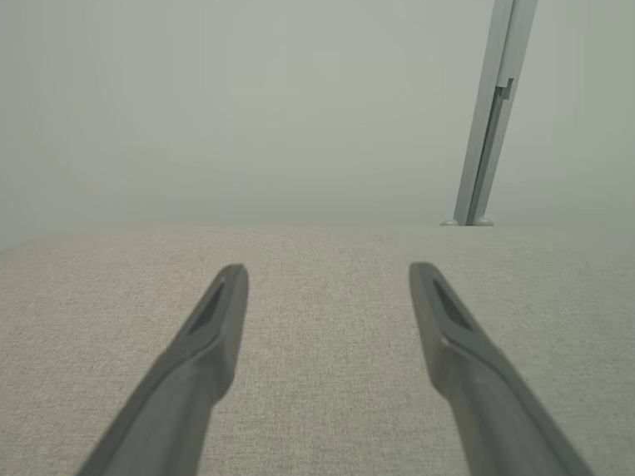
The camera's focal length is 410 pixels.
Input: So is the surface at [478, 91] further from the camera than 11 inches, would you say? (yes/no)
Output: yes
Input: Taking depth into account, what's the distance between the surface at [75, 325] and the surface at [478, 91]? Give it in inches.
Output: The vector from the surface at [75, 325] to the surface at [478, 91] has a length of 26.5 inches.
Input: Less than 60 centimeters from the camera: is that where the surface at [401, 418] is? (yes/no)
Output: yes
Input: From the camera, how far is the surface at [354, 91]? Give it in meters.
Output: The range from the camera to the surface at [354, 91] is 0.680 meters.
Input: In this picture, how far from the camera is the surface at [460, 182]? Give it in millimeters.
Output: From the lens, the surface at [460, 182] is about 757 millimeters away.
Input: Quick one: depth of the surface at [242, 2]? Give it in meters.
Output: From the viewpoint of this photo, the surface at [242, 2] is 0.618 meters away.
